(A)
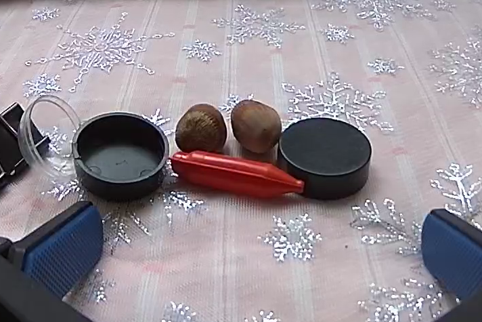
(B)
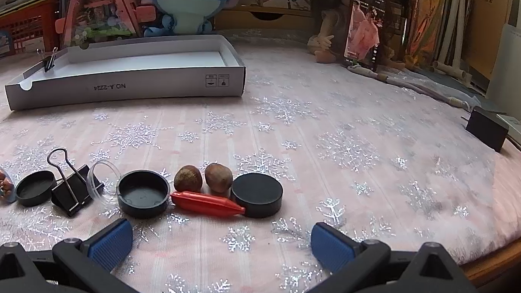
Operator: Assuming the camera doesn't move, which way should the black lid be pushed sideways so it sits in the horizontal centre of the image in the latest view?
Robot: right
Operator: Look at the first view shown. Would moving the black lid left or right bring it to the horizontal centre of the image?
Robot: left
